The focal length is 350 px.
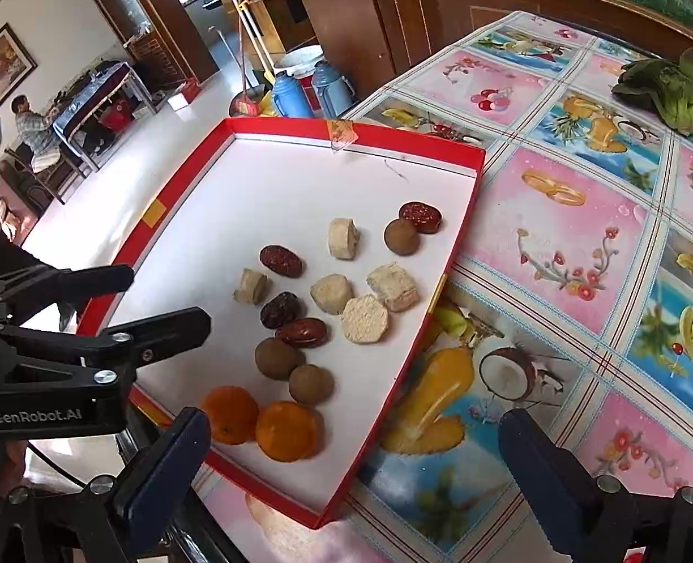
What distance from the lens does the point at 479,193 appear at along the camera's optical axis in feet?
0.801

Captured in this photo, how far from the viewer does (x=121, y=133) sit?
3061 millimetres

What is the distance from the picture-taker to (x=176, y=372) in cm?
22.2

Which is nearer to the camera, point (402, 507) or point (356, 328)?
point (402, 507)

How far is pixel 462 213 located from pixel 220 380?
19.9 centimetres

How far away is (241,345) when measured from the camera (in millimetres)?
218

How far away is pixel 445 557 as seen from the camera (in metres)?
0.130

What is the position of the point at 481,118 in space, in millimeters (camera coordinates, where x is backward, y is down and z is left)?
(-290, -158, -127)

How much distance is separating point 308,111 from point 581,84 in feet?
5.094

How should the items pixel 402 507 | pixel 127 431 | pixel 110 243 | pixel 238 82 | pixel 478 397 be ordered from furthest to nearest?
pixel 238 82, pixel 110 243, pixel 127 431, pixel 478 397, pixel 402 507

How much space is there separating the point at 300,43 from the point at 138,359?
2230mm

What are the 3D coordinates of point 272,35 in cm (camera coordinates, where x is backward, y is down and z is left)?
(-164.2, -145.4, 43.4)

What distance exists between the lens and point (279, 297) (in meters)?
0.211

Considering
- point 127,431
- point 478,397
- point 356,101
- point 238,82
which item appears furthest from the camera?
point 238,82

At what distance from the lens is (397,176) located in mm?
263

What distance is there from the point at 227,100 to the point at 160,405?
2.821 meters

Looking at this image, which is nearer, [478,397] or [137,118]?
[478,397]

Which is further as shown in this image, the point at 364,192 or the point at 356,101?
the point at 356,101

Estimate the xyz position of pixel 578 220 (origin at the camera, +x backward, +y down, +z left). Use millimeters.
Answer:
(-209, -48, -167)

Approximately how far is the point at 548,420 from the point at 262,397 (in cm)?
16.5

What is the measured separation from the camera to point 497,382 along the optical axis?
17.3 centimetres

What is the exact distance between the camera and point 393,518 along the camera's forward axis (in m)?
0.150

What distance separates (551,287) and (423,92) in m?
0.246
